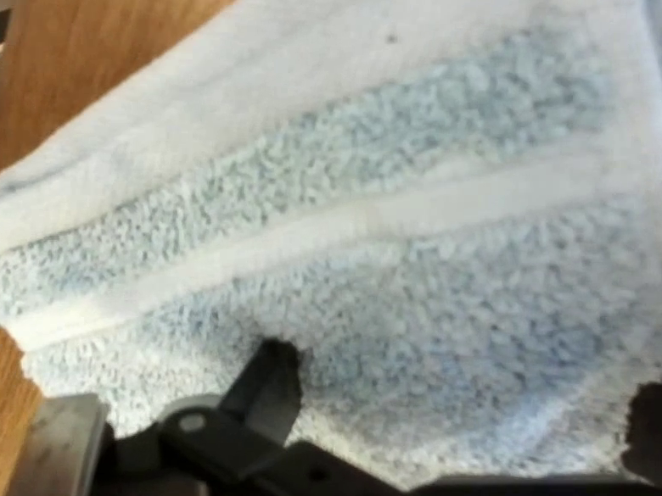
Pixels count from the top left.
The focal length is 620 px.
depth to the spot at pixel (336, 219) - 12.1 centimetres.
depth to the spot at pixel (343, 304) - 12.6 centimetres.
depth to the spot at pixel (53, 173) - 14.1 centimetres.
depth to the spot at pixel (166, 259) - 13.9 centimetres.
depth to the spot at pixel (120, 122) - 13.1 centimetres.
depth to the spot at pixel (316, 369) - 13.7 centimetres.
